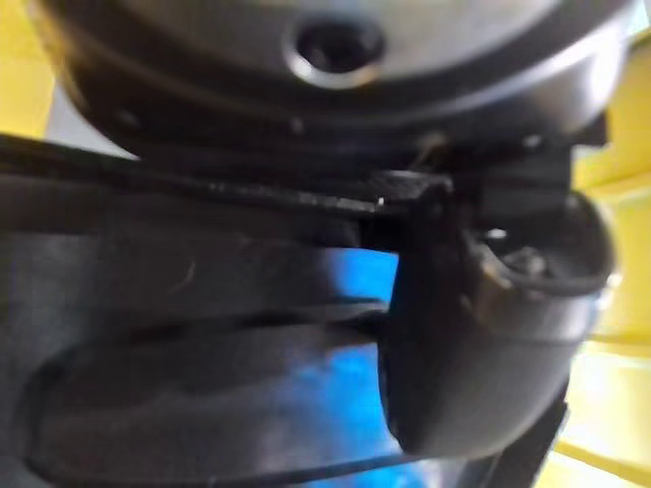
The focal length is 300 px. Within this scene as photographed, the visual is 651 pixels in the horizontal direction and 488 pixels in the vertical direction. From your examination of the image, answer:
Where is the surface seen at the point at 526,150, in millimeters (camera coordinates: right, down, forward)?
(34, -20, 54)

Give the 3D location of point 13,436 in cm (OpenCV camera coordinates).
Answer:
(-7.7, 4.1, 6.9)

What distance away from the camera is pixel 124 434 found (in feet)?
0.268

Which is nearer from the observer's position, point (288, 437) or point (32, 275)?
point (32, 275)

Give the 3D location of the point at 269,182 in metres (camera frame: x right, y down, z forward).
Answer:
(-0.016, -0.018, 0.070)

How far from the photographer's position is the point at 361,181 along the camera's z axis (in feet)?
0.231

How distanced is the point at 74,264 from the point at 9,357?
0.025m

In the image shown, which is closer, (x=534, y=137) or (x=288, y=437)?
(x=534, y=137)

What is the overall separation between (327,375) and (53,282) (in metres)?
0.074

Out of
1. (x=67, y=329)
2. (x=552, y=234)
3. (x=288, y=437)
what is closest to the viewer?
(x=552, y=234)

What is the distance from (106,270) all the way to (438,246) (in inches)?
2.94

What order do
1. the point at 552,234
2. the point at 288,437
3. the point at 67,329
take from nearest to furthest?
the point at 552,234 < the point at 67,329 < the point at 288,437

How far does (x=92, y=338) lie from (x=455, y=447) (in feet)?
0.301

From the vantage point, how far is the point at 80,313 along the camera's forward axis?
72 millimetres

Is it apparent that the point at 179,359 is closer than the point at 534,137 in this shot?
No

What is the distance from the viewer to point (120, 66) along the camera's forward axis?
0.043 meters

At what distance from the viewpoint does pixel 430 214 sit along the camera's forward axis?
0.063 metres

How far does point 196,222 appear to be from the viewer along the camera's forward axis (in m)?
0.074

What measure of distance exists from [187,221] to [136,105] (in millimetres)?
29

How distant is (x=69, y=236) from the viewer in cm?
6.7

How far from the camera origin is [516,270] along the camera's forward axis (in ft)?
0.158

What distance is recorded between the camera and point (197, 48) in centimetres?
4.2

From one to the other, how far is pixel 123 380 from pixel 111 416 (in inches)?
0.42
